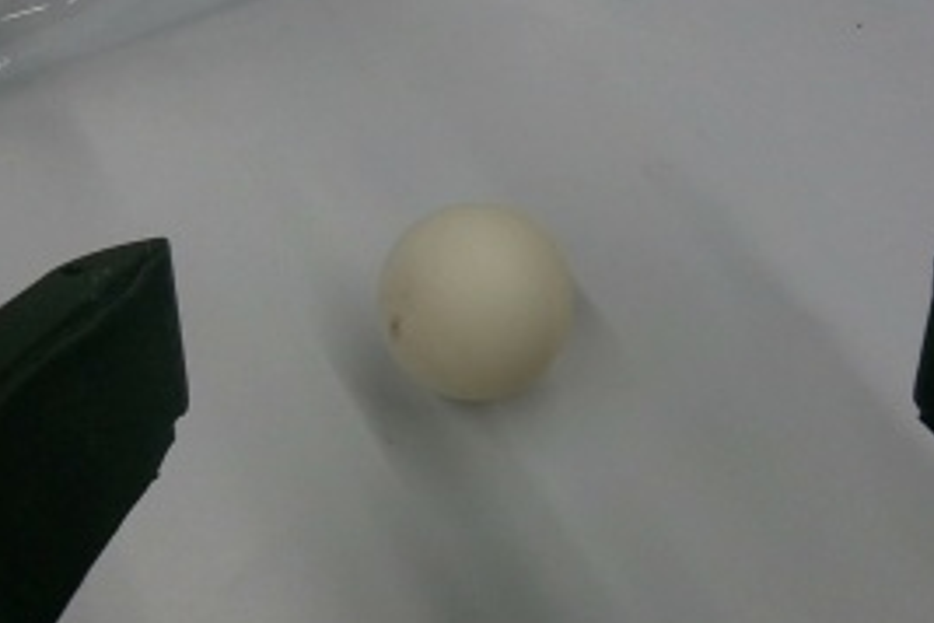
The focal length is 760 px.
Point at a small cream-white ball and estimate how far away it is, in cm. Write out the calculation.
Location: (477, 302)
Opposite edges: (379, 302), (575, 302)
Size in pixels = 575 − 379 = 196 px
True size ≈ 3.8 cm
Depth = focal length × true size / size in pixels = 760 × 3.8 / 196 = 14.7 cm
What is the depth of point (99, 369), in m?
0.069
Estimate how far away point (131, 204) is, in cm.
18.1
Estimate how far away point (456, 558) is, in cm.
14.9
